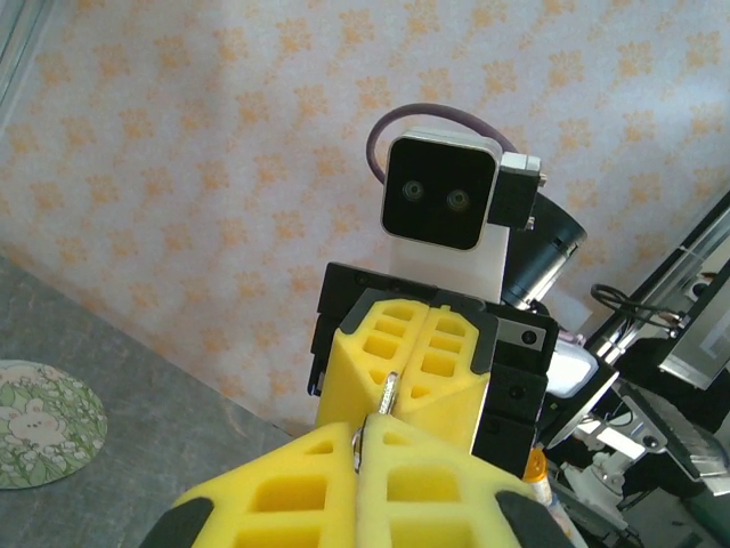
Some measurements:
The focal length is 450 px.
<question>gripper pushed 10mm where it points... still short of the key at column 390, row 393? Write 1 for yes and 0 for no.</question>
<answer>1</answer>
